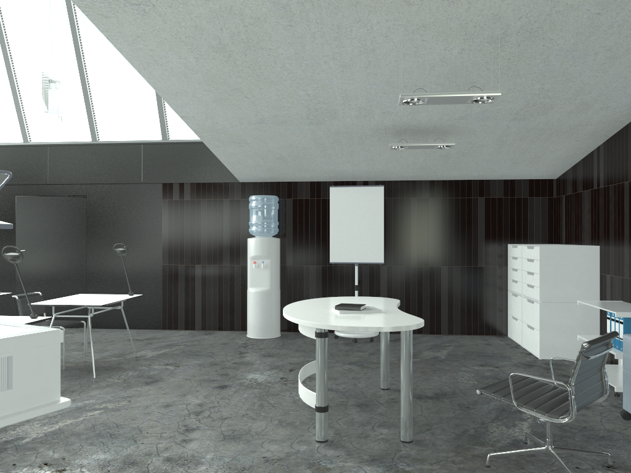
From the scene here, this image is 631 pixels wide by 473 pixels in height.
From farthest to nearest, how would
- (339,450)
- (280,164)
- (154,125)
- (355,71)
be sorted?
(154,125) → (280,164) → (355,71) → (339,450)

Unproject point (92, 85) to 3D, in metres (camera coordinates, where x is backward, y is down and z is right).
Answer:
(-7.25, -2.00, -2.96)

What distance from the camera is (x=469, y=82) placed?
13.7 ft

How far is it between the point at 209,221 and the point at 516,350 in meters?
4.11

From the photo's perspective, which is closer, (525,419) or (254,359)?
(525,419)

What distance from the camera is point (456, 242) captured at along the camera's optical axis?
6960mm

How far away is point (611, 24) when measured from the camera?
3.35 meters

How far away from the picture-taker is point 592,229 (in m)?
5.72

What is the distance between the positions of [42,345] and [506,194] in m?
6.10

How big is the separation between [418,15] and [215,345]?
14.4 feet

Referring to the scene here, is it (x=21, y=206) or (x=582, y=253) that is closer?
(x=582, y=253)

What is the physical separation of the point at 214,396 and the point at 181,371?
0.94 metres

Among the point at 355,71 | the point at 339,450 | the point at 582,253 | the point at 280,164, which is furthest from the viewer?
the point at 280,164

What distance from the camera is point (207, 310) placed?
7.29 m

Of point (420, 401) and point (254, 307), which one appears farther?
point (254, 307)

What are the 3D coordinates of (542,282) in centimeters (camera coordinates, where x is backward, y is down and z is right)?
(-557, 47, 232)

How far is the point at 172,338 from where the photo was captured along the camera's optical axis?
6.76 metres

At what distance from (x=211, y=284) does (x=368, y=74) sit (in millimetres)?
4120

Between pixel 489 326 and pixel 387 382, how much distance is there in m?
2.92

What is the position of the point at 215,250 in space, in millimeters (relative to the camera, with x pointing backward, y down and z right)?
(-7269, 193, -1324)

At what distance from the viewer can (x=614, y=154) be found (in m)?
5.21

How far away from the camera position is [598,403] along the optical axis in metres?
4.13

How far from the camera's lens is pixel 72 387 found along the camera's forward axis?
4564 millimetres
